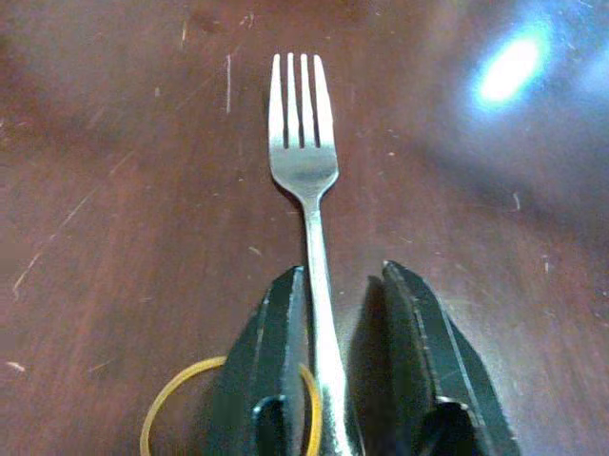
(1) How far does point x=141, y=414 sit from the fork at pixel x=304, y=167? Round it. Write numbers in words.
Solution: Eight centimetres
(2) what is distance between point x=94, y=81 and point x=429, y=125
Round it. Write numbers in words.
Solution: Fourteen centimetres
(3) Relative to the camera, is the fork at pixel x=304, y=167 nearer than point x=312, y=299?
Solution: No
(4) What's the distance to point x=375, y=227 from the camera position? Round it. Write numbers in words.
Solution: Thirteen centimetres
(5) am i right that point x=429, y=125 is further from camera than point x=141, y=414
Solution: Yes
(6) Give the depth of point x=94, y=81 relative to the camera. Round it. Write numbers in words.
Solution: Sixteen centimetres
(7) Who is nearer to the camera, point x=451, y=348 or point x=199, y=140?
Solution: Point x=451, y=348
